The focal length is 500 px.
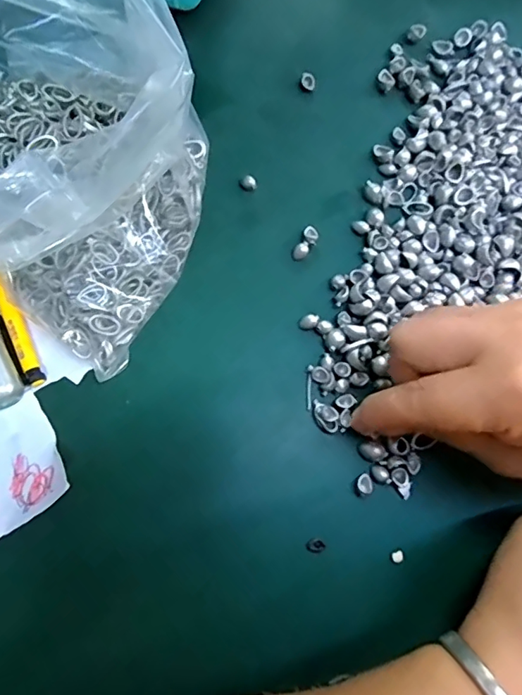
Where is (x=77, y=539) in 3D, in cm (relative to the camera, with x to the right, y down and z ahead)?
(-8.4, 8.7, 22.2)

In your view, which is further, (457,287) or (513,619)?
(457,287)

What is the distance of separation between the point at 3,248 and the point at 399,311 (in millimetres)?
199

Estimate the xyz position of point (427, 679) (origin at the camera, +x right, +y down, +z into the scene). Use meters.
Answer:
(0.056, 0.115, 0.183)

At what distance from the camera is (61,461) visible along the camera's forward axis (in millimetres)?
226

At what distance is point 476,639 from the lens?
189 mm

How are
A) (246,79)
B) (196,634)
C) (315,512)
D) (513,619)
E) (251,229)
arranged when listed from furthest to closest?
1. (246,79)
2. (251,229)
3. (315,512)
4. (196,634)
5. (513,619)

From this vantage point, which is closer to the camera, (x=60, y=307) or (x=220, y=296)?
(x=60, y=307)

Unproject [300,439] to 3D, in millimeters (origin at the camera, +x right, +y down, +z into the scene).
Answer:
(19, 47, 259)

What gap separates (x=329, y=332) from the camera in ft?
0.880

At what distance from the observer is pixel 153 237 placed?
0.830ft

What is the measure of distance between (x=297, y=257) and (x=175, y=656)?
203 mm

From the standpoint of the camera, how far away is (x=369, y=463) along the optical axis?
25.7cm

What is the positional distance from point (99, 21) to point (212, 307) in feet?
0.474

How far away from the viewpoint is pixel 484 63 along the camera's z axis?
324 mm

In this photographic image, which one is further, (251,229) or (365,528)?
(251,229)

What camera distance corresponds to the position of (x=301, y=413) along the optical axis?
0.858ft

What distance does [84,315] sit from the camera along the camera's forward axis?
0.775ft

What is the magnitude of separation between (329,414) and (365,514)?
0.050 m

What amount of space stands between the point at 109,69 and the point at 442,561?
0.284 m

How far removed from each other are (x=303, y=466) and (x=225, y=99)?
0.716ft

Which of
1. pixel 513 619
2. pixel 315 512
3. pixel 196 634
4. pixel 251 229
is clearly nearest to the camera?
pixel 513 619

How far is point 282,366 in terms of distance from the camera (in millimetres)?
266
